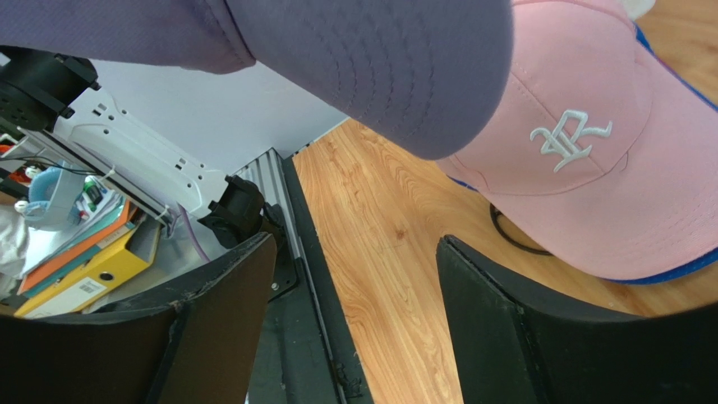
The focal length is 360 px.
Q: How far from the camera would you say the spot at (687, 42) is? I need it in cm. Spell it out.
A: Forty-seven centimetres
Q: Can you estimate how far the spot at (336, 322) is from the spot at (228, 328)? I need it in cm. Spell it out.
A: Thirty-nine centimetres
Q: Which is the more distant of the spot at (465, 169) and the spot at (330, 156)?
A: The spot at (330, 156)
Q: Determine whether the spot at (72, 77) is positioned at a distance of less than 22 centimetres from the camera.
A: No
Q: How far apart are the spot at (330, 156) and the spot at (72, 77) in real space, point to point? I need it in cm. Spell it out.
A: Forty-two centimetres
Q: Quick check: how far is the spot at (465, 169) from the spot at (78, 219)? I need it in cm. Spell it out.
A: Ninety-two centimetres
